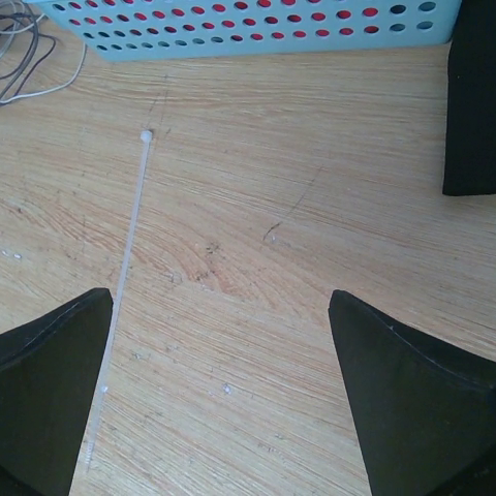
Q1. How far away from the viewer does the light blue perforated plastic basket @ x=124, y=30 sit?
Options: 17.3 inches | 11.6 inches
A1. 11.6 inches

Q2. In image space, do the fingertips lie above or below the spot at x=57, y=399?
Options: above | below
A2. above

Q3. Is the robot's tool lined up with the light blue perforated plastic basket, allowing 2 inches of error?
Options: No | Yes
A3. No

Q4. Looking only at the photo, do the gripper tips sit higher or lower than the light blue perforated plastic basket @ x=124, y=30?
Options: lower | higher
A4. lower

